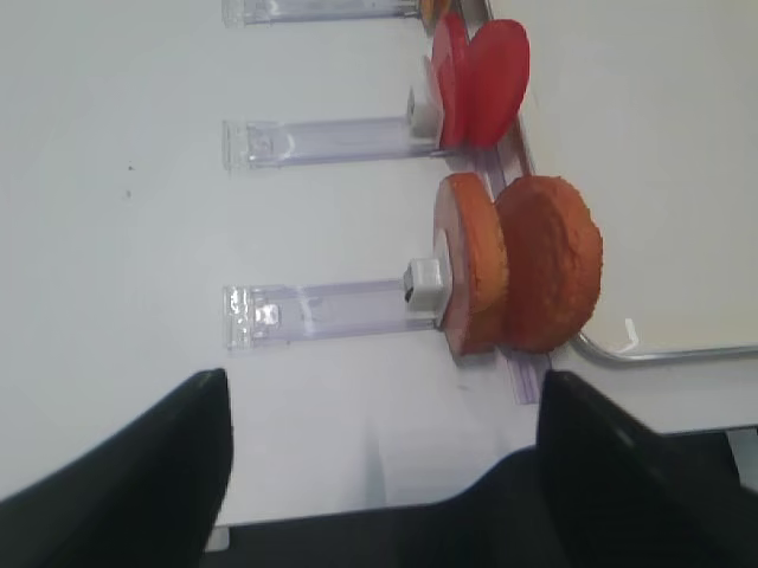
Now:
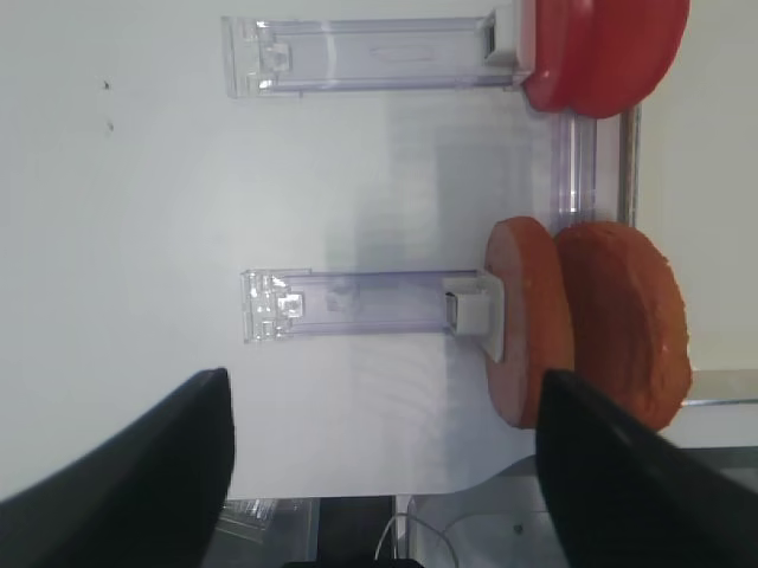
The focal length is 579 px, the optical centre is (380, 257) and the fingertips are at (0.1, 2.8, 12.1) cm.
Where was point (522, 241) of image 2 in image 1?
[457, 186]
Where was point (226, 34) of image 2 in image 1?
[225, 132]
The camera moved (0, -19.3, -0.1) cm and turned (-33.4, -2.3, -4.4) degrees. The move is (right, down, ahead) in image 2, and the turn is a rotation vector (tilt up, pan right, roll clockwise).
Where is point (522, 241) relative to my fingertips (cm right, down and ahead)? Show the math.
Match in image 1: (457, 186)
Lens distortion: small
Corrected for the turn = (457, 186) rotated by (33.4, 2.3, 4.4) degrees = (531, -227)
Disparity in y = -227 - 241 = -468 px
Pixels from centre = -227 - 257 = -484 px
Depth = (focal length · move down - pixels from centre · move ahead) / disparity = (579 · (-19.3) - (-484) · (-0.1)) / (-468) = (-11174.7 - 48.4) / (-468) = -11223.1 / (-468) = 24.0 cm
Right of the camera = (x - centre x) · depth / focal length = (522 - 380) · 24.0 / 579 = 5.9 cm
Down from the camera = (y - centre y) · depth / focal length = (241 - 257) · 24.0 / 579 = -0.7 cm
From the fingertips = (right, down, depth) - fingertips = (5.9, -0.7, 24.0) - (0.1, 2.8, 12.1) = (5.8, -3.5, 11.9) cm
Between the fingers? no
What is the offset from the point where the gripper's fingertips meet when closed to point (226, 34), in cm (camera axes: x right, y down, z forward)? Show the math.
Match in image 1: (225, 132)
Lens distortion: small
Corrected for the turn = (225, 132) rotated by (33.4, 2.3, 4.4) degrees = (224, -347)
Disparity in y = -347 - 34 = -381 px
Pixels from centre = -347 - 257 = -604 px
Depth = (focal length · move down - pixels from centre · move ahead) / disparity = (579 · (-19.3) - (-604) · (-0.1)) / (-381) = (-11174.7 - 60.4) / (-381) = -11235.1 / (-381) = 29.5 cm
Right of the camera ≈ -7.7 cm
Down from the camera ≈ -11.2 cm
From the fingertips = (right, down, depth) - fingertips = (-7.7, -11.2, 29.5) - (0.1, 2.8, 12.1) = (-7.8, -14.0, 17.4) cm
Between the fingers? no
